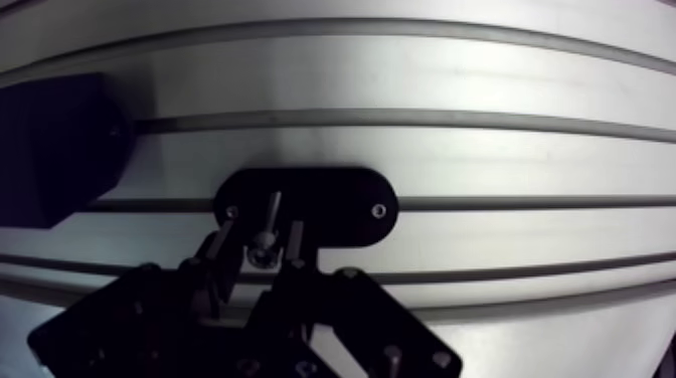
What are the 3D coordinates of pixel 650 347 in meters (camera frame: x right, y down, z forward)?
(0.293, 0.137, 0.248)

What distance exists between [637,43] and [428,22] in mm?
148

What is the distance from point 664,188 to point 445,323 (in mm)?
200

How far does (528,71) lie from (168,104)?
20.8 centimetres

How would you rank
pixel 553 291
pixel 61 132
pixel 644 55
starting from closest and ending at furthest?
pixel 61 132 → pixel 644 55 → pixel 553 291

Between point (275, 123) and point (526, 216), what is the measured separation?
0.164m

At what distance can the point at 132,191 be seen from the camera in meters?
0.222

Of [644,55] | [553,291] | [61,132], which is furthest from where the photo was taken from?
[553,291]

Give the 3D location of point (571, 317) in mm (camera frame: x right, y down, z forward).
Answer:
(175, 87, 235)

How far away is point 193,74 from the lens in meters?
0.198

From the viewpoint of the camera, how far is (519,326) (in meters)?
0.237

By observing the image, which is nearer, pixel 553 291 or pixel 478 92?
pixel 478 92

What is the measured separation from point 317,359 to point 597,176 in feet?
0.732

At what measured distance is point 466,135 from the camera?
20.6 centimetres

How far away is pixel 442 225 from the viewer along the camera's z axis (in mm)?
225

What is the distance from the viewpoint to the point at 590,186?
0.701ft

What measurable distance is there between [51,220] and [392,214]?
0.183m

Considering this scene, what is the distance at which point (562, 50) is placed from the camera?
18.8 cm

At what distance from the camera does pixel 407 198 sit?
224mm

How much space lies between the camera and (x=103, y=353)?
95 mm

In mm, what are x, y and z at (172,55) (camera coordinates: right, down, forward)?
(-92, -81, 194)

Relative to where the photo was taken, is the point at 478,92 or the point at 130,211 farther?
the point at 130,211

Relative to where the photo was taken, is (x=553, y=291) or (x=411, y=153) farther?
(x=553, y=291)
